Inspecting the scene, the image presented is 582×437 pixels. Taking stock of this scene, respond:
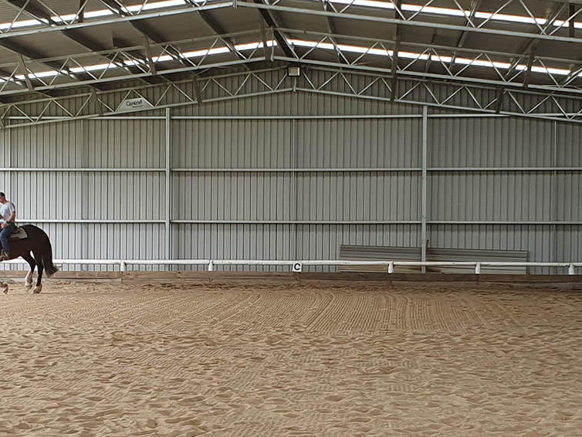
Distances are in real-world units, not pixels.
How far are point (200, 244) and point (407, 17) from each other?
9.84 meters

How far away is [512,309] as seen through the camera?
12.9 m

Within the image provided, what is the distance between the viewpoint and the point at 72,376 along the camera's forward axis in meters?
7.05

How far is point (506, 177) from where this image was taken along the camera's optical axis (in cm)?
2083

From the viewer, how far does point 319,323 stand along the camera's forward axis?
10.9 meters

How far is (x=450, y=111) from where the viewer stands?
69.4ft

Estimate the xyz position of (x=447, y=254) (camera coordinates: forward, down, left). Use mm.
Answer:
(21009, 1082, -4693)

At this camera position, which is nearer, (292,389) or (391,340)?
(292,389)

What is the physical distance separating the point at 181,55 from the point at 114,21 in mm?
5289

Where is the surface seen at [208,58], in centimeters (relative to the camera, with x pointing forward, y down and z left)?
(2089, -472, 245)

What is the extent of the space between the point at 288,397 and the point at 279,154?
621 inches

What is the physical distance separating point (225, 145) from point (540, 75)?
9.38 meters

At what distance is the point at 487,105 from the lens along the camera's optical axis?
20946 millimetres

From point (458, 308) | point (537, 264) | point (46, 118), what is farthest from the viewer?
point (46, 118)

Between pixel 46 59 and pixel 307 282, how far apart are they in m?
8.95

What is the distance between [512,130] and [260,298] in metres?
10.5

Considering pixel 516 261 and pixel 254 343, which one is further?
pixel 516 261

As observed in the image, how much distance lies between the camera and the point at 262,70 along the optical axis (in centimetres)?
2168

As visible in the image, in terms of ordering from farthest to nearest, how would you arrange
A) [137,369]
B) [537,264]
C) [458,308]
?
[537,264] → [458,308] → [137,369]

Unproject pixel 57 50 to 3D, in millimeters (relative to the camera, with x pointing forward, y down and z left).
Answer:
(18272, -4323, 6020)

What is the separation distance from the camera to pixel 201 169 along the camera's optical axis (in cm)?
2160

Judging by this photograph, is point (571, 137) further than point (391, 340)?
Yes

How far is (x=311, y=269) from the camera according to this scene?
834 inches
